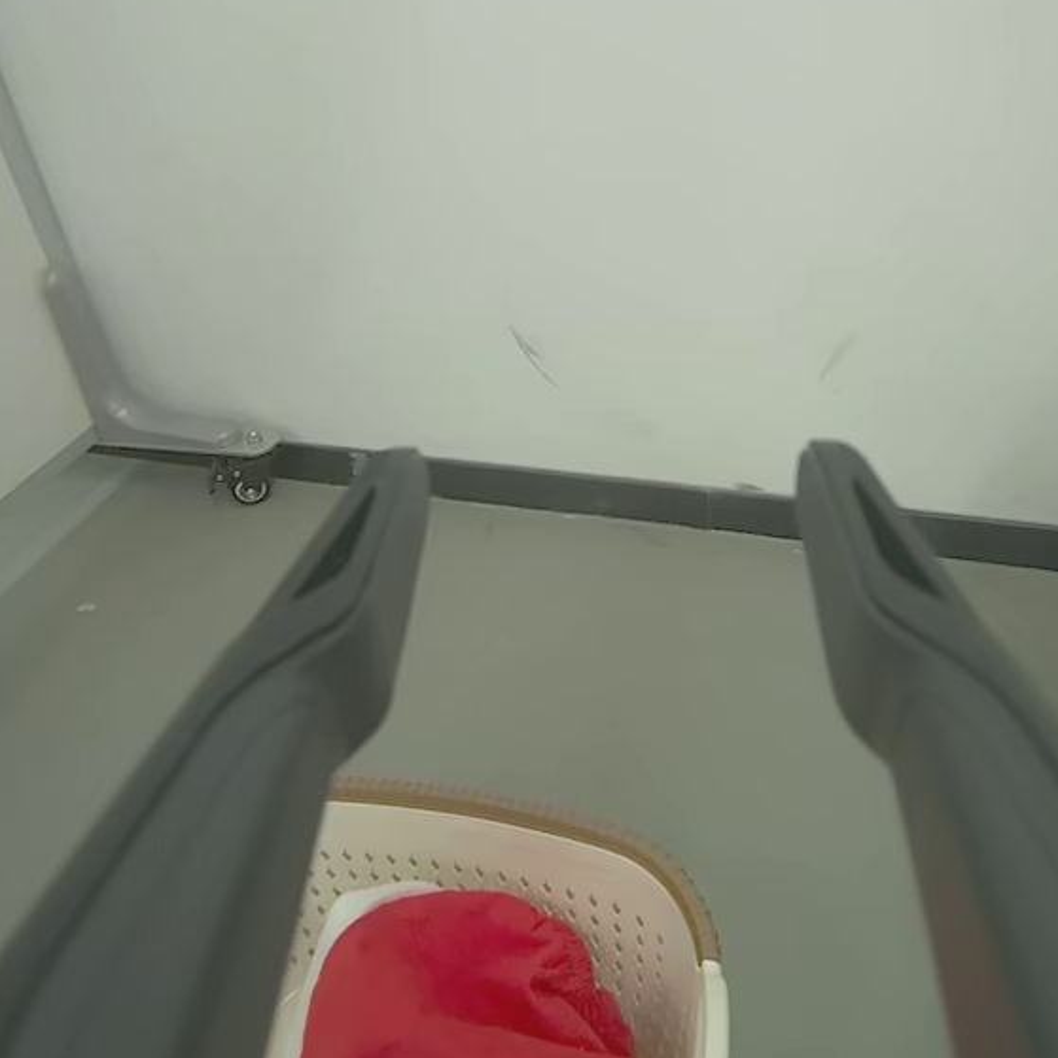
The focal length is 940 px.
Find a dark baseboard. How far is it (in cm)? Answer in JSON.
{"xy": [674, 504], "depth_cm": 87.3}
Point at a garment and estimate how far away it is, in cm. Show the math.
Pixel: (472, 1034)
Edge pixels: (309, 1008), (617, 1008)
Size in the image = 617 - 309 = 308 px
Physical size ~ 15.2 cm
Depth = focal length * physical size / size in the image = 940 * 15.2 / 308 = 46.4 cm
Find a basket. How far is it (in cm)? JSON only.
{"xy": [455, 839], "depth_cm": 50.0}
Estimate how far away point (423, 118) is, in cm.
74.1
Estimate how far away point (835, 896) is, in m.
0.582
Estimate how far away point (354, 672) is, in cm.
8.9
